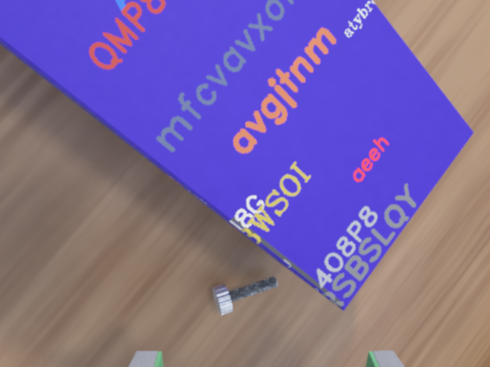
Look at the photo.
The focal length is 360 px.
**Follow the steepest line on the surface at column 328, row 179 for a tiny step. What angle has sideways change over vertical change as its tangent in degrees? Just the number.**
90

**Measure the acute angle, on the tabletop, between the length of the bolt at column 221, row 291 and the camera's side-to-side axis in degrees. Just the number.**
11

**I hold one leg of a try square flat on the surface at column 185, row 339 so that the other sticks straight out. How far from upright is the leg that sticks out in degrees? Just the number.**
0

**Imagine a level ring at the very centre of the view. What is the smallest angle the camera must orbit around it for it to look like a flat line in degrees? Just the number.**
70

